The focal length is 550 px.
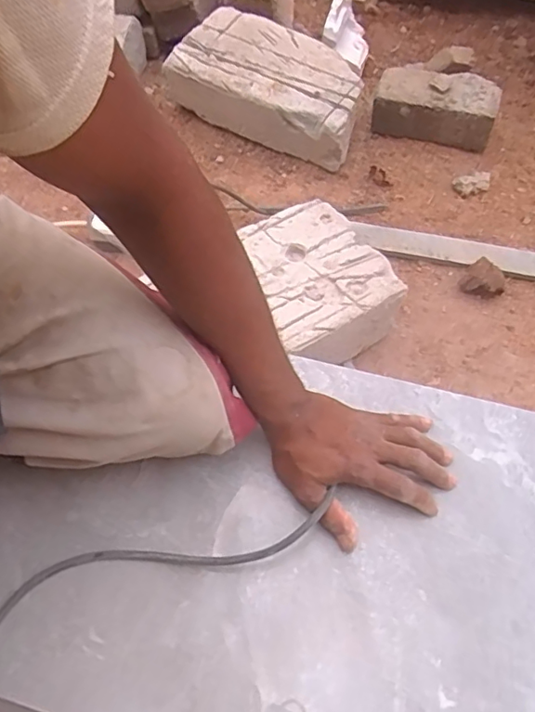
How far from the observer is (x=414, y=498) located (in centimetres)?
47.7

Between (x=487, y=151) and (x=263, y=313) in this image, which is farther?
(x=487, y=151)

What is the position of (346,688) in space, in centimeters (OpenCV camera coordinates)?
(6.0, 24.7, 42.3)

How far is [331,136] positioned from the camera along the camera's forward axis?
2.857 ft

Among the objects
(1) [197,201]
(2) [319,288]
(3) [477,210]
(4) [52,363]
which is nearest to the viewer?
(1) [197,201]

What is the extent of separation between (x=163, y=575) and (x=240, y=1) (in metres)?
1.04

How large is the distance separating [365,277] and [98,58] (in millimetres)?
460

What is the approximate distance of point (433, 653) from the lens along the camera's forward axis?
43.3cm

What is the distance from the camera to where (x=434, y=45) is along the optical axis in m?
1.14

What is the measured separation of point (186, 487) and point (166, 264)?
22.6cm

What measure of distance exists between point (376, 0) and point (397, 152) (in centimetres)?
55.6

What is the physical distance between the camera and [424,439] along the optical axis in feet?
1.64

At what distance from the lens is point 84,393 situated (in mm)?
404

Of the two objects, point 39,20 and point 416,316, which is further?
point 416,316

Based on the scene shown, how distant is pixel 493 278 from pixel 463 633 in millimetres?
495

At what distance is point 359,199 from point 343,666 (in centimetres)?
69.4

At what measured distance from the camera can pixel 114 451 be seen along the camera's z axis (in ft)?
1.37

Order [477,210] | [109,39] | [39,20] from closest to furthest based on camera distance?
[39,20]
[109,39]
[477,210]

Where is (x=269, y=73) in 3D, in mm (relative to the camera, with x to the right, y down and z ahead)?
(4, -486, 914)

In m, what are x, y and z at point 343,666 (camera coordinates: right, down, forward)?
(0.058, 0.236, 0.430)

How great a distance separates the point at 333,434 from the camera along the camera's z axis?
485 millimetres

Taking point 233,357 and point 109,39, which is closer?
point 109,39

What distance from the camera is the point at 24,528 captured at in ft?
1.62
